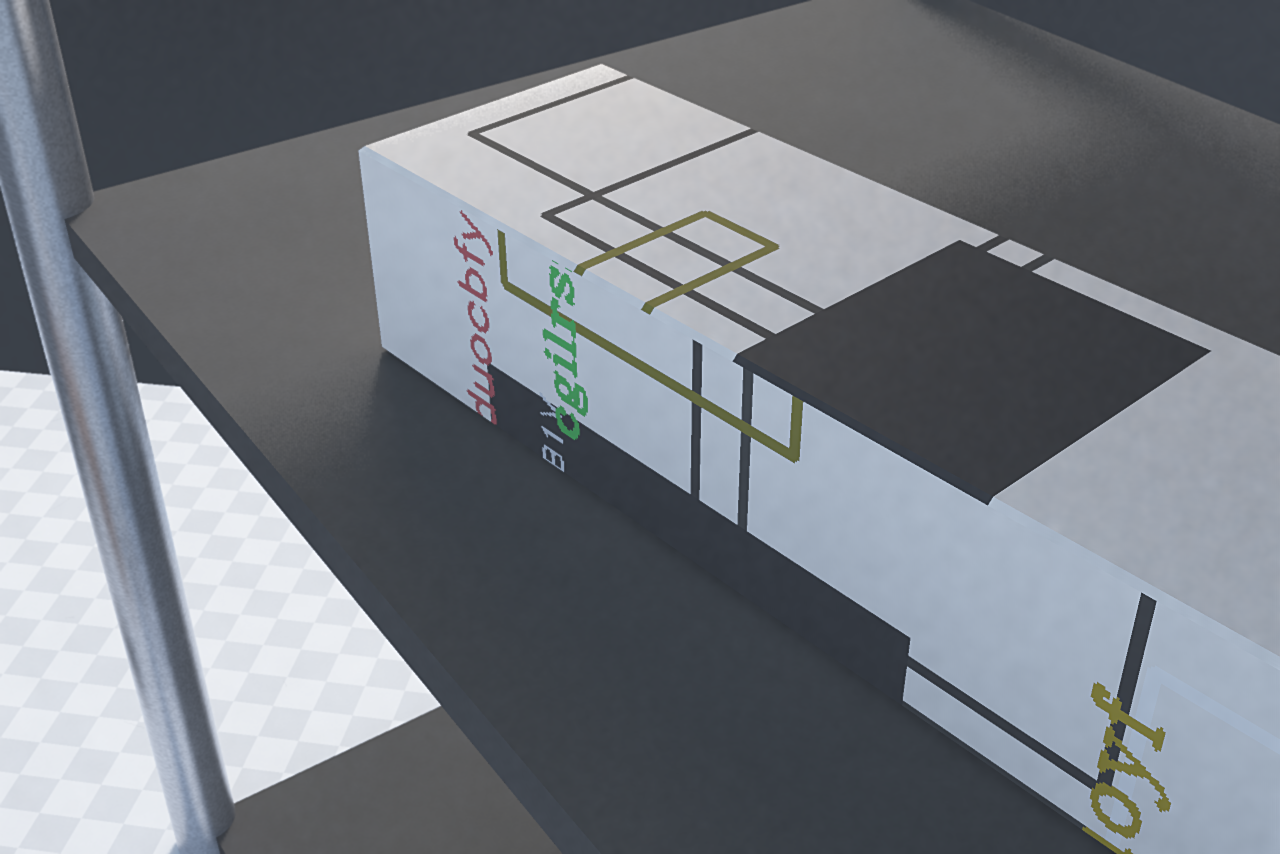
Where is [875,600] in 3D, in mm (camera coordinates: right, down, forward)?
(29, 21, 189)

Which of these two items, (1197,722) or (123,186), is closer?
(1197,722)

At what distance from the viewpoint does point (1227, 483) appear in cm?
16.9

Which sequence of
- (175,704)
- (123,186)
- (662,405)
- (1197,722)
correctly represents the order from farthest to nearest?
(175,704)
(123,186)
(662,405)
(1197,722)

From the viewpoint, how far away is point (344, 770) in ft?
1.395

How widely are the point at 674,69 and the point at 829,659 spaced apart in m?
0.198

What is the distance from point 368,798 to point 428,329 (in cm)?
20.9

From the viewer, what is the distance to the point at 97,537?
35.0 cm

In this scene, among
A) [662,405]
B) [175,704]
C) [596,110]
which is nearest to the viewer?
[662,405]

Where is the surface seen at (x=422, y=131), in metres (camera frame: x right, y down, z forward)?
(-0.034, -0.047, 0.245)

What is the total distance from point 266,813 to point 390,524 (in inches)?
8.57

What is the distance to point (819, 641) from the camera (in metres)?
0.201

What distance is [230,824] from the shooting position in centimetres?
40.9

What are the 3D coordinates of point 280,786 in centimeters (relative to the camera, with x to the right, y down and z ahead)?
(-9.7, 9.7, 42.1)

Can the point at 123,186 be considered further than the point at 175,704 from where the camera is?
No

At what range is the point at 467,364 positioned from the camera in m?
0.242

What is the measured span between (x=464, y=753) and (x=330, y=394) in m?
0.202

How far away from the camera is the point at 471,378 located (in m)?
0.243

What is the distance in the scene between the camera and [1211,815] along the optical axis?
161mm

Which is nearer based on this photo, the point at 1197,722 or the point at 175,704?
the point at 1197,722

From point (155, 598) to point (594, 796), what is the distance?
8.11 inches

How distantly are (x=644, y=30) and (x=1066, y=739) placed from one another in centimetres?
54.6

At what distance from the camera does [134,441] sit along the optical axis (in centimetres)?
33.6
